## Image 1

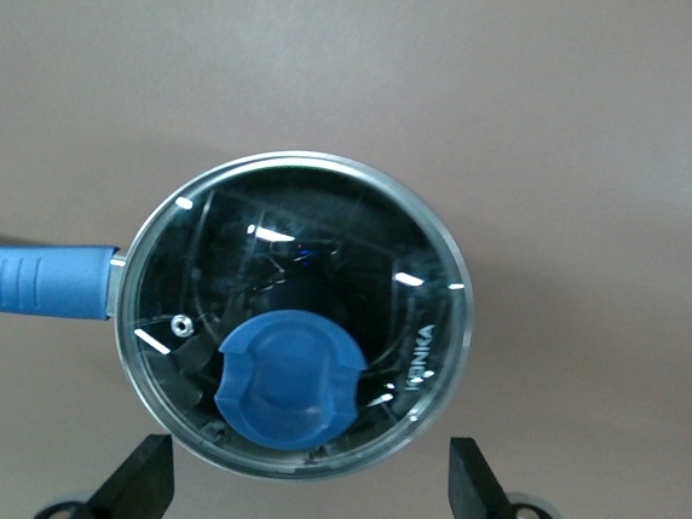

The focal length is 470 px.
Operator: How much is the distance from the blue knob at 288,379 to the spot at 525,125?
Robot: They're about 21.9 cm apart.
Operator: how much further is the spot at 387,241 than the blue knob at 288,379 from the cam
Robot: I'd say 3.5 cm.
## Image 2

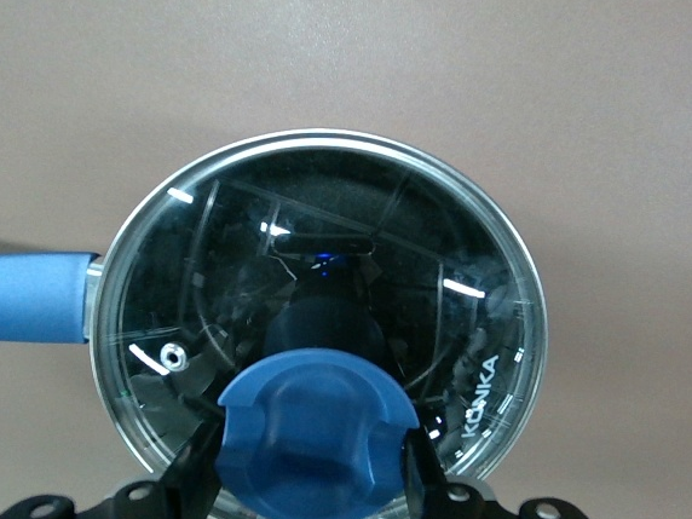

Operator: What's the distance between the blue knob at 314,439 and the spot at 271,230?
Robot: Somewhere around 8.0 cm.
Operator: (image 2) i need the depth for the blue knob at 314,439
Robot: Estimated at 14.1 cm.
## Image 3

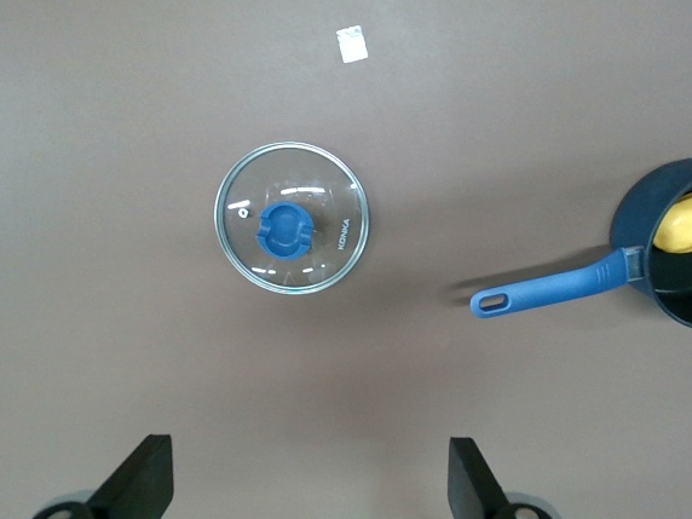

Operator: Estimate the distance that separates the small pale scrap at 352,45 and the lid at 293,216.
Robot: Estimated: 18.5 cm.
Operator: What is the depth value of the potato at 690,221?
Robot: Estimated at 48.6 cm.
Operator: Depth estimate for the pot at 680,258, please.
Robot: Roughly 52.9 cm from the viewpoint.
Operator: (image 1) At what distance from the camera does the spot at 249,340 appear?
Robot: Close to 18.3 cm.
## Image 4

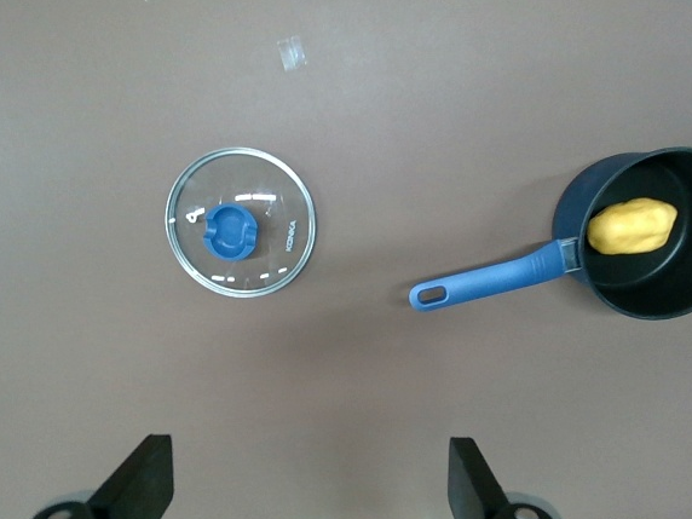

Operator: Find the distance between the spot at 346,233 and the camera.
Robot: Close to 54.2 cm.
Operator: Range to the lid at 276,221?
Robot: About 53.8 cm from the camera.
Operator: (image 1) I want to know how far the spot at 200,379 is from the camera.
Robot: Close to 23.7 cm.
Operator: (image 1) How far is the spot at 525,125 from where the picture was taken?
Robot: Roughly 29.8 cm from the viewpoint.
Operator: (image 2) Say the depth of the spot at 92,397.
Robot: Estimated at 27.9 cm.
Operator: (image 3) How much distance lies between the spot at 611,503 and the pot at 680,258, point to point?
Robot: Somewhere around 34.3 cm.
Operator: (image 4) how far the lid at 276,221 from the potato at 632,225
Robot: Around 38.8 cm.
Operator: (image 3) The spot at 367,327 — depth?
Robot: The spot at 367,327 sits about 56.4 cm away.
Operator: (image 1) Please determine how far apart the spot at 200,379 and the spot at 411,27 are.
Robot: I get 23.3 cm.
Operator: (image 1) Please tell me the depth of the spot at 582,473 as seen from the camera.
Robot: 36.6 cm, roughly.
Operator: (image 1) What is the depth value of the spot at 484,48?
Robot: Its depth is about 28.5 cm.
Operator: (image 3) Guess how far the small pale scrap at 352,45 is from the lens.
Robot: Approximately 48.0 cm.
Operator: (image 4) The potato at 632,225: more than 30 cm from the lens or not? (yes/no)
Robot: Yes.
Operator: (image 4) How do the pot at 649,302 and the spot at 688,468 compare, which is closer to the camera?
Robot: The pot at 649,302.
